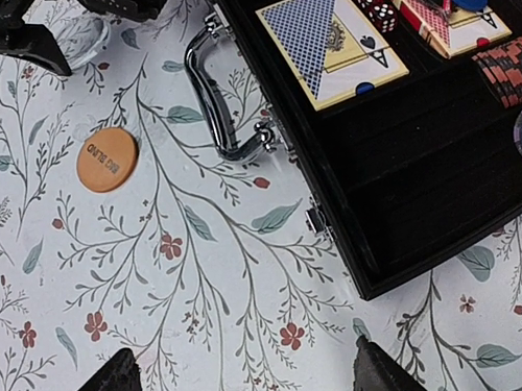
the case handle L/R of the fingertips: left
fingertip-to-orange disc displacement: left 3.6 inches, up 0.2 inches and forward 6.3 inches
the case handle vertical misalignment, end effector frame: up 1.5 inches
